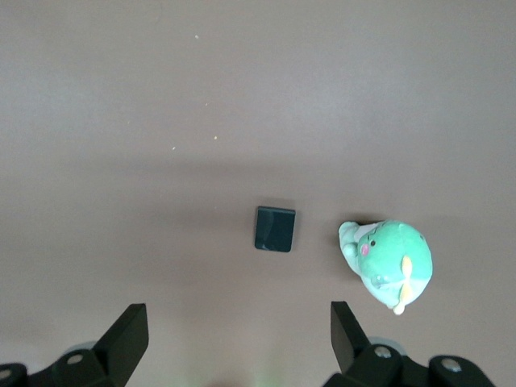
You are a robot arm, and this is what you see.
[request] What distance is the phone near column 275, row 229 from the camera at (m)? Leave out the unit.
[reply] 0.596
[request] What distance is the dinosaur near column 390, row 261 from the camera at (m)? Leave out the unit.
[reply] 0.426
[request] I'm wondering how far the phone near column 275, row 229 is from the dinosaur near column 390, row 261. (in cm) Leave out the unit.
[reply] 22.8
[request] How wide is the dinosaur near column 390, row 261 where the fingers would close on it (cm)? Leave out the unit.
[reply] 10.6
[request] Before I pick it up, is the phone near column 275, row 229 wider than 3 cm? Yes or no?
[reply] yes
